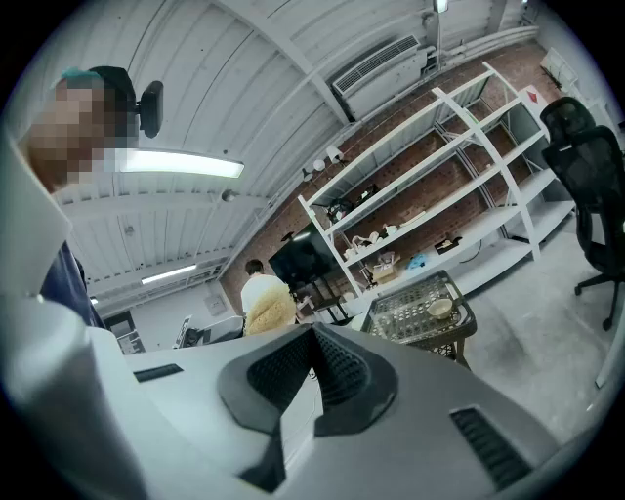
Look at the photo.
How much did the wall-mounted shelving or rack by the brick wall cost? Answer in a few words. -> Can't tell from the photo.
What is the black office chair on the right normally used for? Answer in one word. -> Sitting
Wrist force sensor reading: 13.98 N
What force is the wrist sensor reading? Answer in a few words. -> 13.98 N
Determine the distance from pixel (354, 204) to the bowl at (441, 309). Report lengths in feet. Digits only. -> 4.1
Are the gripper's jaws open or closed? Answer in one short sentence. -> The gripper's jaws are open, with a gap between them.
